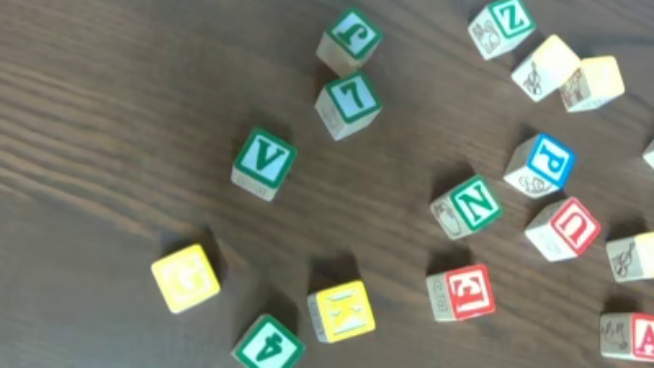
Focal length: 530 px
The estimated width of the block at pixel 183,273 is 3.0 centimeters.
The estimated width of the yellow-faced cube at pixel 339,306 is 3.5 centimeters.
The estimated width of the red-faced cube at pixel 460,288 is 3.8 centimeters.
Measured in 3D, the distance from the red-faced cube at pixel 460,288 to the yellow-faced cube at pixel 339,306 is 7.9 centimeters.
